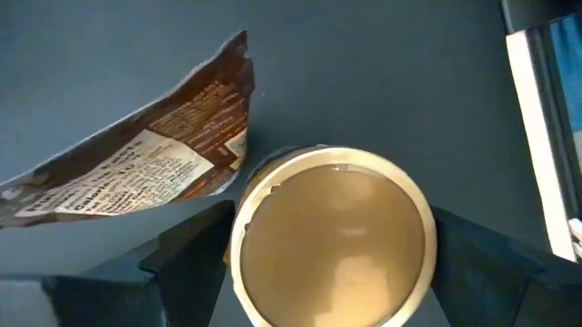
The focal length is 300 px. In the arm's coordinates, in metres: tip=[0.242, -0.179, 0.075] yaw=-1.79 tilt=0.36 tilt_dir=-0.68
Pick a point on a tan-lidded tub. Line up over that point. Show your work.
Tan-lidded tub: pixel (332, 237)
Where the gripper would land: (320, 217)
Error right in the image ≈ -0.004 m
Error up in the image ≈ 0.000 m
Image right, in the arm's axes = (cos(yaw), sin(yaw)) = (cos(-1.79), sin(-1.79)) = (-0.217, -0.976)
Image up, in the arm's axes = (-sin(yaw), cos(yaw)) = (0.976, -0.217)
Move = error right · image right + error up · image up = -0.004 · (-0.217, -0.976) + 0.000 · (0.976, -0.217) = (0.001, 0.004) m
Target = tip + move = (0.242, -0.179) + (0.001, 0.004) = (0.243, -0.175) m
Distance to move = √(0.001² + 0.004²) = 0.004 m
Lined up before the move (within 0.02 m)? 0.004 < 0.02, so yes
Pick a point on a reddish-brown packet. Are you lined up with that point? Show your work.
Reddish-brown packet: pixel (136, 173)
Where the gripper would land: (320, 217)
Error right in the image ≈ -0.061 m
Error up in the image ≈ 0.018 m
Image right, in the arm's axes = (cos(yaw), sin(yaw)) = (cos(-1.79), sin(-1.79)) = (-0.217, -0.976)
Image up, in the arm's axes = (-sin(yaw), cos(yaw)) = (0.976, -0.217)
Move = error right · image right + error up · image up = -0.061 · (-0.217, -0.976) + 0.018 · (0.976, -0.217) = (0.031, 0.056) m
Target = tip + move = (0.242, -0.179) + (0.031, 0.056) = (0.273, -0.123) m
Distance to move = √(0.031² + 0.056²) = 0.064 m
Lined up (within 0.02 m)? 0.064 ≥ 0.02, so no
